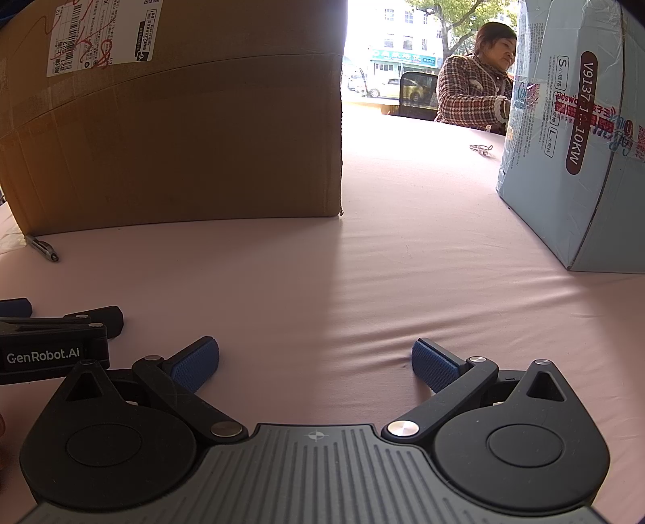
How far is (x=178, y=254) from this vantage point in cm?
23.2

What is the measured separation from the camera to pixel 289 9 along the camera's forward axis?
0.501 feet

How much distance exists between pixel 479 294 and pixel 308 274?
12.6 cm

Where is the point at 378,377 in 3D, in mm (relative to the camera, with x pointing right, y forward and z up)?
(33, 145, -56)

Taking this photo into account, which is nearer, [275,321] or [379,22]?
[275,321]

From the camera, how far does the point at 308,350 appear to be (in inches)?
6.29

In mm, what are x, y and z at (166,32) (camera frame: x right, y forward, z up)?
(-110, 152, 175)

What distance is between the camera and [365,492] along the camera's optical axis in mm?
41

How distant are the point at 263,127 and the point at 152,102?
0.095 m

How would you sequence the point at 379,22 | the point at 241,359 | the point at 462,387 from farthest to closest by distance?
the point at 379,22 > the point at 241,359 > the point at 462,387

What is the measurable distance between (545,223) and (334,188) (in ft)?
0.757

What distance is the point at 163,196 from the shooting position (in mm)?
244

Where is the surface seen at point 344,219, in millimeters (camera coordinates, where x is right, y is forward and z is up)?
(27, 277, 45)

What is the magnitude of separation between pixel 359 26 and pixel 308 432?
3735 mm

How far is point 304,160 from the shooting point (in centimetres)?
23.2

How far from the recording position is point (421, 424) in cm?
5.9

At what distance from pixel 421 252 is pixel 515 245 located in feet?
0.371

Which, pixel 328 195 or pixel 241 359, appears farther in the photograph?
pixel 328 195

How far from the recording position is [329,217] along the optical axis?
279 millimetres

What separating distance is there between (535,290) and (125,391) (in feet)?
0.881

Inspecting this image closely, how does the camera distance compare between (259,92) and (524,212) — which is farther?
(524,212)

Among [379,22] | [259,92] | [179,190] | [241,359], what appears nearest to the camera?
[241,359]

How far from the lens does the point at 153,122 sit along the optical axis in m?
0.198
